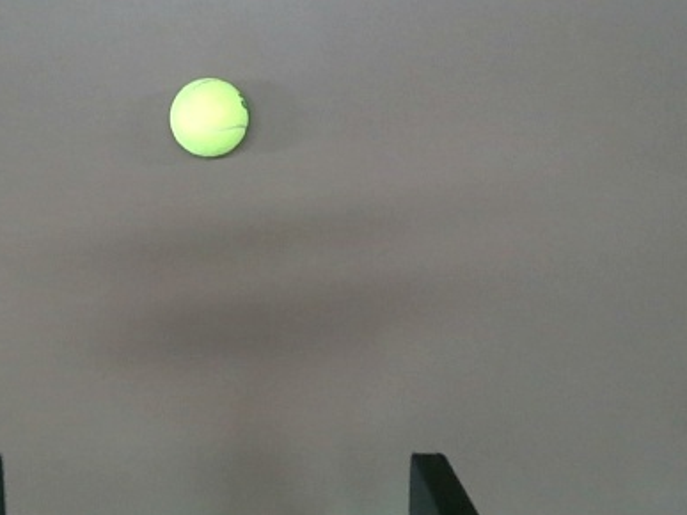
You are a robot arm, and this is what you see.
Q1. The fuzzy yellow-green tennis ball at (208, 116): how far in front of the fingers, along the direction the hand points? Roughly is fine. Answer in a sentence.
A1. The axial distance from the jaws to the fuzzy yellow-green tennis ball at (208, 116) is 17in.

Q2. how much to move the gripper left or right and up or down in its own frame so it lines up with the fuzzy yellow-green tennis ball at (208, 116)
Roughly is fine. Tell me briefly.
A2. Move the gripper 1in to the left and 4in up.

